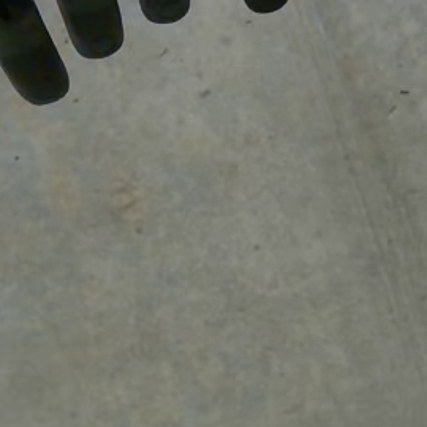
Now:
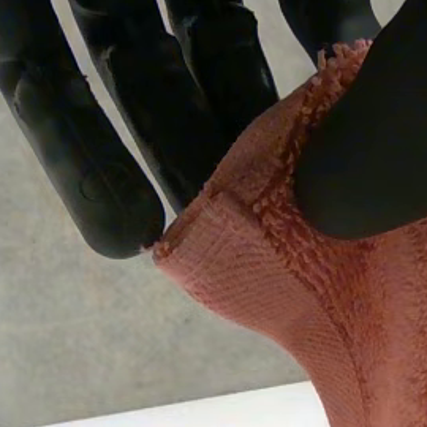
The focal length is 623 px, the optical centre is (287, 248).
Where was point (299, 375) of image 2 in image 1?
out of view
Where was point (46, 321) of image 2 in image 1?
out of view
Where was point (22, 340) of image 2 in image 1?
out of view
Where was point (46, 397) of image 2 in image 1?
out of view
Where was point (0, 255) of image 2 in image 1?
out of view
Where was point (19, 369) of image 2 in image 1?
out of view
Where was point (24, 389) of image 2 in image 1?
out of view
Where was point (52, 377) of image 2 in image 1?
out of view
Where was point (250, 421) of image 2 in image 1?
out of view
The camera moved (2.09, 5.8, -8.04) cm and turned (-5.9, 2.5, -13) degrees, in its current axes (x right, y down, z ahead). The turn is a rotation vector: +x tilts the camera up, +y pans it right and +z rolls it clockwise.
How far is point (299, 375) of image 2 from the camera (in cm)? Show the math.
Same point in image 1: out of view, so can't triangulate
Estimated depth ≈ 78.6 cm
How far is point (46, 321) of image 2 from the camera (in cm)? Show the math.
Same point in image 1: out of view, so can't triangulate
Estimated depth ≈ 72.3 cm
